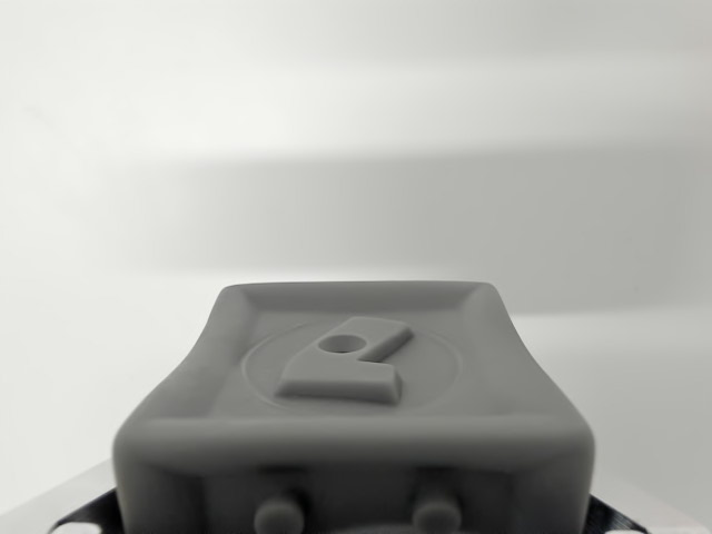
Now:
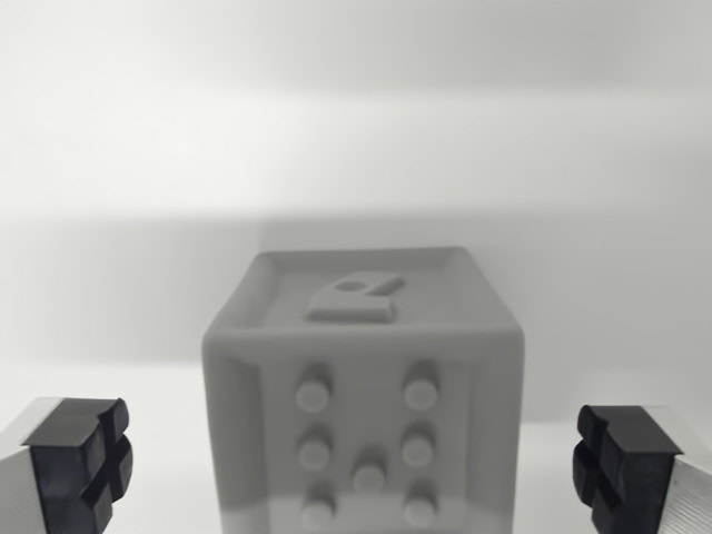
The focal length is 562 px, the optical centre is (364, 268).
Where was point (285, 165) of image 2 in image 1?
[271, 160]
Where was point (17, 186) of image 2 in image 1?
[88, 179]
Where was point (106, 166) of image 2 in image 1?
[149, 164]
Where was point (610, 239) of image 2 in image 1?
[495, 207]
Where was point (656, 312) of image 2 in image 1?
[531, 257]
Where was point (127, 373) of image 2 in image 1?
[164, 309]
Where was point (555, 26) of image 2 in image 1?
[447, 64]
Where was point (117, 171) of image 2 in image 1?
[157, 167]
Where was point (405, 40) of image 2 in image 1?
[348, 75]
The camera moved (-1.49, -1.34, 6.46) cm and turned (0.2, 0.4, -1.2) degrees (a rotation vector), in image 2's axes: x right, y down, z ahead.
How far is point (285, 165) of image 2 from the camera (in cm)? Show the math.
Same point in image 1: (271, 160)
Lens distortion: small
With the camera's turn undone = (271, 160) rotated by (-0.2, -0.4, 1.2) degrees = (269, 160)
Shift in x = 269 - 285 = -16 px
Pixels from centre = 269 - 364 = -95 px
Depth = (focal length · move right - pixels from centre · move ahead) / shift = (562 · (-1.49) - (-95) · 6.46) / (-16) = (-837.38 - (-613.7)) / (-16) = -223.68 / (-16) = 14.0 cm
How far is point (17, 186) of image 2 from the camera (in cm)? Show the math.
Same point in image 1: (88, 179)
Lens distortion: small
With the camera's turn undone = (88, 179) rotated by (-0.2, -0.4, 1.2) degrees = (85, 175)
Shift in x = 85 - 17 = 68 px
Pixels from centre = 85 - 364 = -279 px
Depth = (focal length · move right - pixels from centre · move ahead) / shift = (562 · (-1.49) - (-279) · 6.46) / 68 = (-837.38 - (-1802.34)) / 68 = 964.96 / 68 = 14.2 cm
